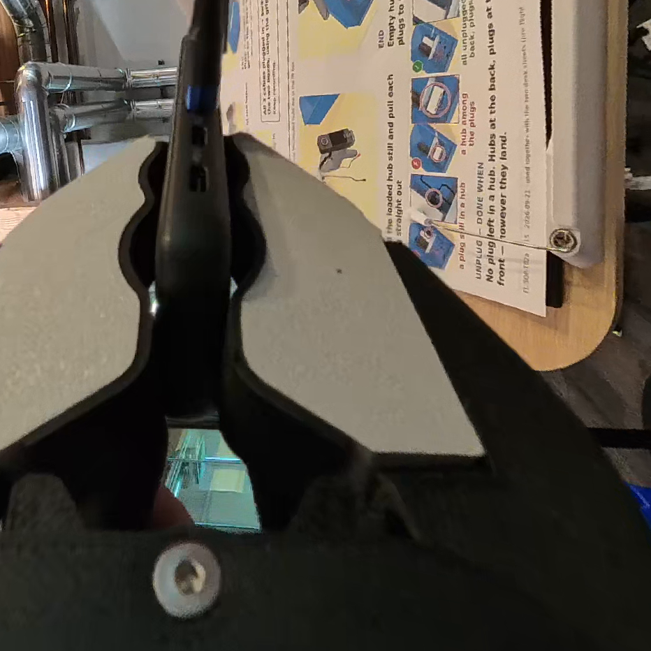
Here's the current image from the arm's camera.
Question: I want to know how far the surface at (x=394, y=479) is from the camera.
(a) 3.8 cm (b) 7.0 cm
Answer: b

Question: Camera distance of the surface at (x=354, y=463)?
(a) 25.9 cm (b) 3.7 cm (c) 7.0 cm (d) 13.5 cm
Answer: c

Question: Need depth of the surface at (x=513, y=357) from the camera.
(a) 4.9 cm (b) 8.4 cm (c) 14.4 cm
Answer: b

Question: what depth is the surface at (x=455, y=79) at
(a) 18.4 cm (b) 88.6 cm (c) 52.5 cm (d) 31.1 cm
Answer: d

